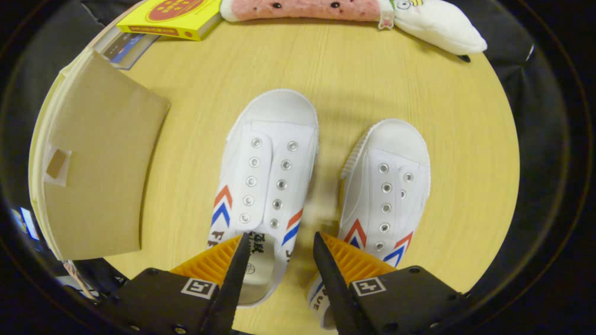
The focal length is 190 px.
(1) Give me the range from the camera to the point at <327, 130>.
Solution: 20.2 cm
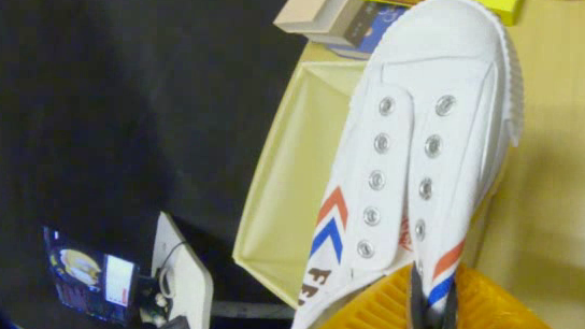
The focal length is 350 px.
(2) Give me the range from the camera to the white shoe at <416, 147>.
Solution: 12.5 cm
